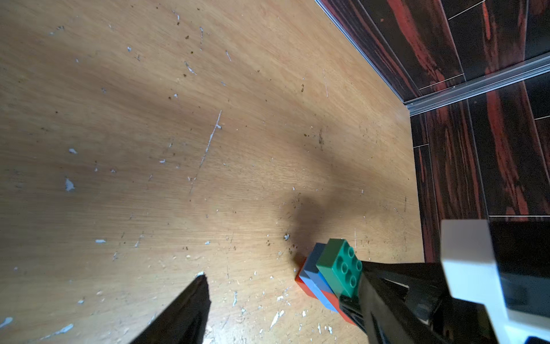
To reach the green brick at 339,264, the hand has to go right.
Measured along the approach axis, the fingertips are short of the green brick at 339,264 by 5.3 cm.
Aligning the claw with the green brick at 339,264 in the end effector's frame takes 4.9 cm right and 5.1 cm down.
